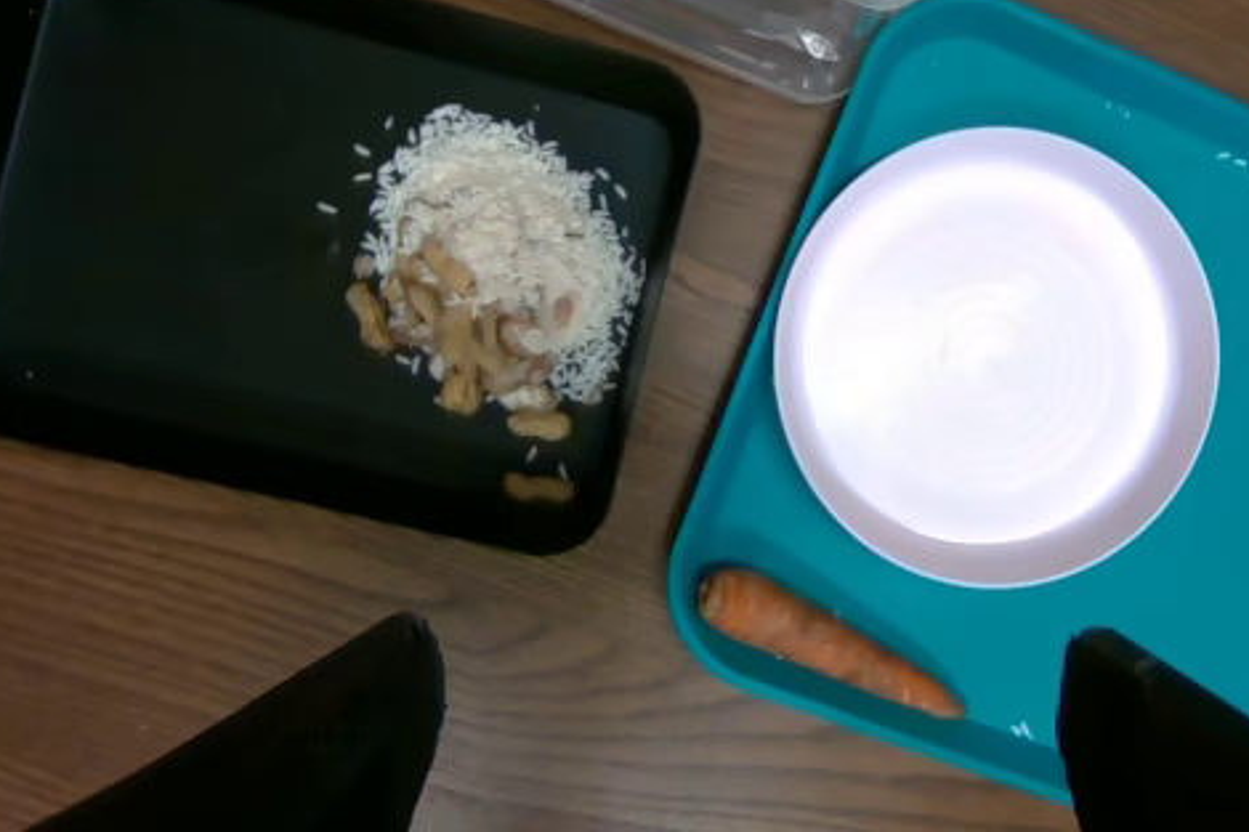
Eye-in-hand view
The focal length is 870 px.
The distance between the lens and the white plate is 36.8 cm.
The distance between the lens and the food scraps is 33.8 cm.
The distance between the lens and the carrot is 34.4 cm.
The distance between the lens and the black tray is 33.4 cm.
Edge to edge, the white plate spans 18.6 cm.
